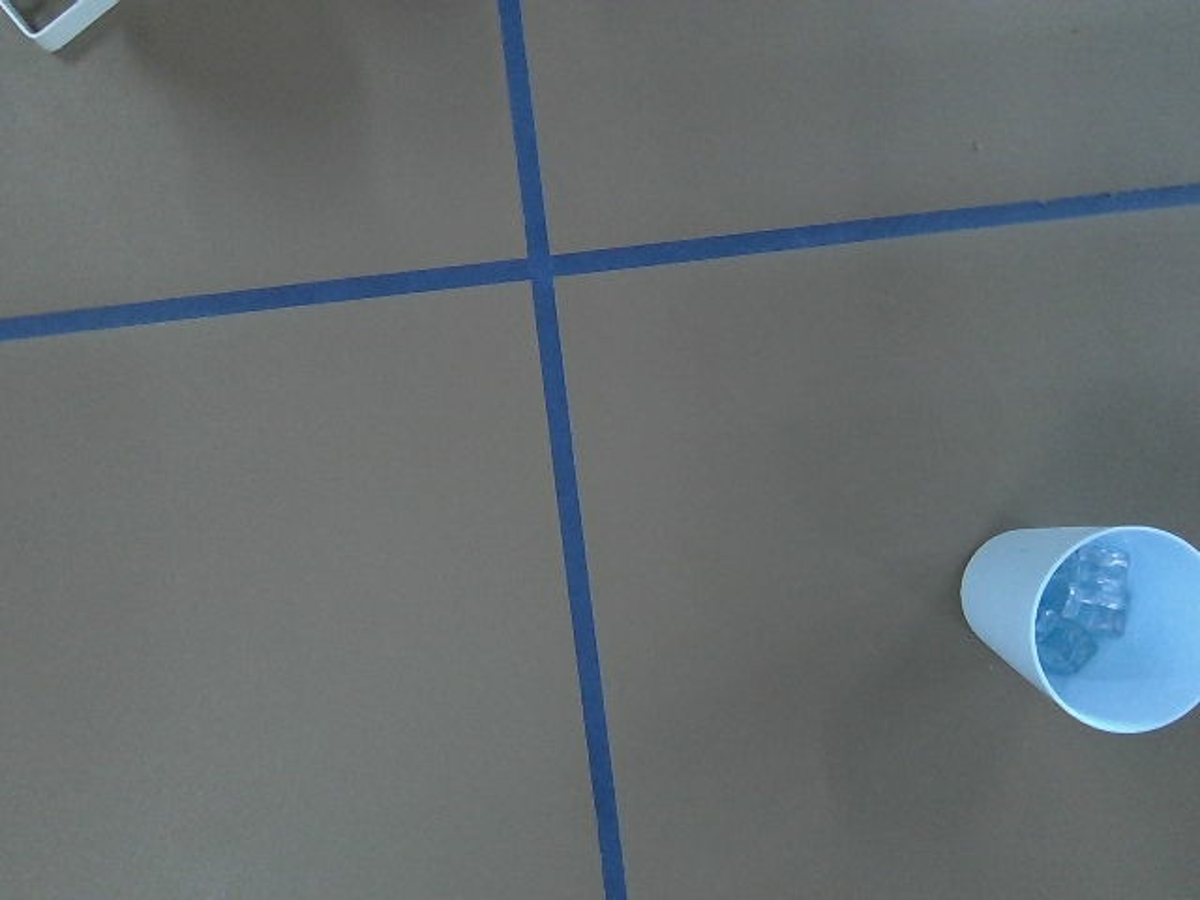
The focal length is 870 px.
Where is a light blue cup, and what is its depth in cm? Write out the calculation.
Position in the image: (1139, 685)
Edges: (1080, 527), (1080, 720)
Size in pixels = 720 - 527 = 193 px
Physical size ≈ 8.1 cm
Distance from the camera = focal length * physical size / size in pixels = 870 * 8.1 / 193 = 36.5 cm
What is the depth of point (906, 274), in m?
0.403
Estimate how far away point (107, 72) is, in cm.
38.5
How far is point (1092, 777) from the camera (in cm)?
41.3
